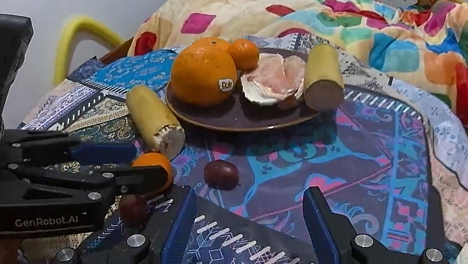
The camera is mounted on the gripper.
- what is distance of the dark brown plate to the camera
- 247 mm.
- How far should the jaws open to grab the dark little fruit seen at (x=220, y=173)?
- 27 mm.
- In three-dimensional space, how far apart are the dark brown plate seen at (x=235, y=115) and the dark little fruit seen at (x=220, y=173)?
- 80 mm.
